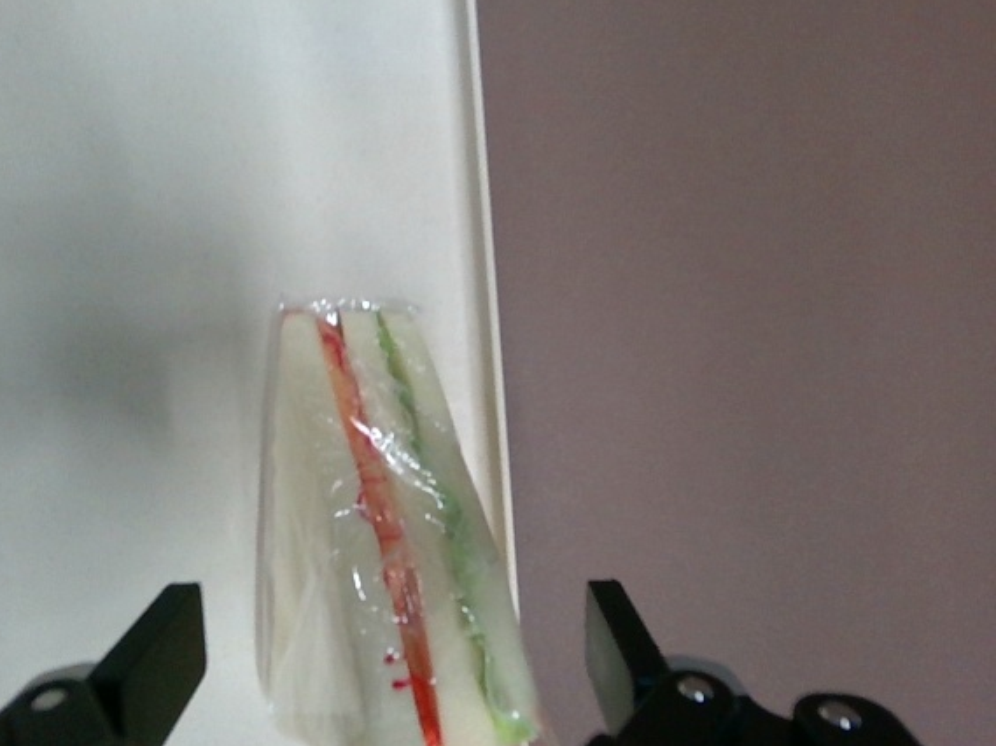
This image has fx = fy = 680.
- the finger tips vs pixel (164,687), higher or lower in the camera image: higher
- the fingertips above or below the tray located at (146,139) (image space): below
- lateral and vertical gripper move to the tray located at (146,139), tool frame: left 9 cm, then up 12 cm
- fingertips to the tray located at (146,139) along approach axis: 9 cm
